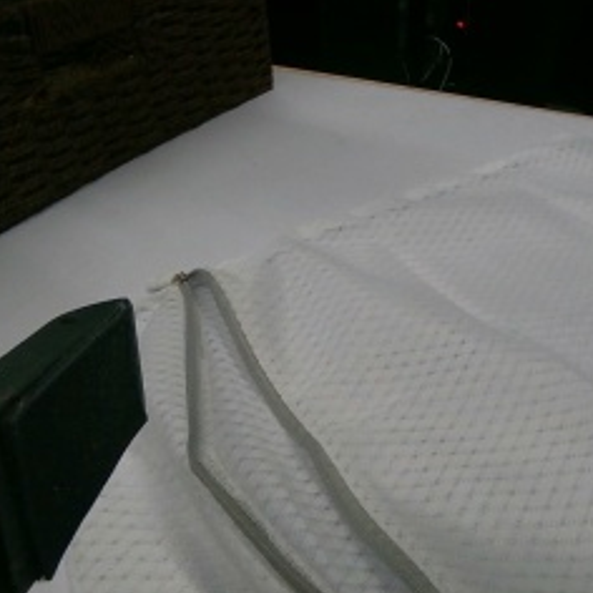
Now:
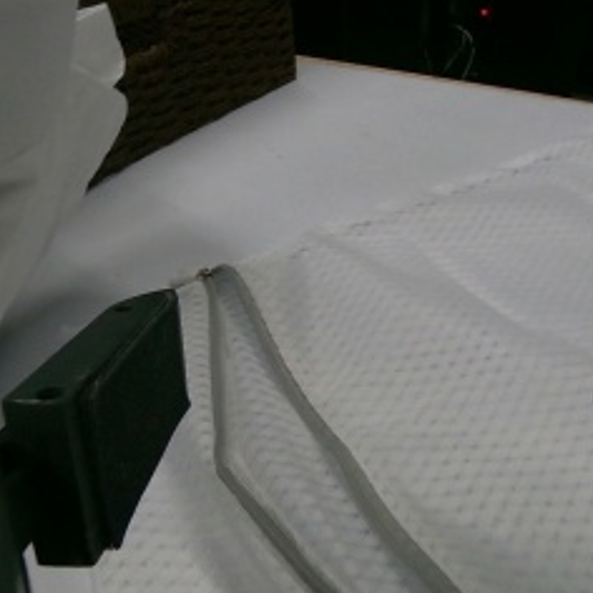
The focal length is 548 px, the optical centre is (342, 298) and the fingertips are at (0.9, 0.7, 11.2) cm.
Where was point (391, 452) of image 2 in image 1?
[362, 447]
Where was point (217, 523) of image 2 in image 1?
[191, 518]
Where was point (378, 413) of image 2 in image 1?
[349, 410]
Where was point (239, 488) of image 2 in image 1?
[212, 481]
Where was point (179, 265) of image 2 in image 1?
[157, 269]
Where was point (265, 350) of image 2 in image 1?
[239, 351]
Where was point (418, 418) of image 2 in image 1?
[388, 414]
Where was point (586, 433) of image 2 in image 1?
[550, 426]
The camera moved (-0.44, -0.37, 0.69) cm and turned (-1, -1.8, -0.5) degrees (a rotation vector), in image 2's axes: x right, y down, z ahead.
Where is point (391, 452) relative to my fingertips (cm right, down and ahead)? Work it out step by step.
Match in image 1: (362, 447)
Lens distortion: small
Corrected for the turn = (362, 447) rotated by (1, 1.8, 0.5) degrees = (378, 437)
Shift in y = 437 − 452 = -15 px
Pixels from centre = 437 − 298 = 139 px
Depth = (focal length × move down − pixels from centre × move ahead) ÷ shift = (548 × (-0.37) − 139 × 0.69) ÷ (-15) = (-202.76 − 95.91) ÷ (-15) = -298.67 ÷ (-15) = 19.9 cm
Right of the camera = (x − centre x) × depth ÷ focal length = (391 − 342) × 19.9 ÷ 548 = 1.8 cm
Down from the camera = (y − centre y) × depth ÷ focal length = (452 − 298) × 19.9 ÷ 548 = 5.6 cm
Offset = (right, down, depth) − fingertips = (1.8, 5.6, 19.9) − (0.9, 0.7, 11.2) = (0.9, 4.9, 8.7) cm
If I closed now, would that point be between the fingertips? no
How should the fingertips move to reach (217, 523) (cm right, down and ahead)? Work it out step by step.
Match in image 1: (191, 518)
Lens distortion: small
Corrected for the turn = (191, 518) rotated by (1, 1.8, 0.5) degrees = (208, 504)
Shift in y = 504 − 523 = -19 px
Pixels from centre = 504 − 298 = 206 px
Depth = (focal length × move down − pixels from centre × move ahead) ÷ shift = (548 × (-0.37) − 206 × 0.69) ÷ (-19) = (-202.76 − 142.14) ÷ (-19) = -344.9 ÷ (-19) = 18.2 cm
Right of the camera = (x − centre x) × depth ÷ focal length = (217 − 342) × 18.2 ÷ 548 = -4.2 cm
Down from the camera = (y − centre y) × depth ÷ focal length = (523 − 298) × 18.2 ÷ 548 = 7.5 cm
Offset = (right, down, depth) − fingertips = (-4.2, 7.5, 18.2) − (0.9, 0.7, 11.2) = (-5.1, 6.8, 7.0) cm
If I closed now, would that point be between the fingertips? no
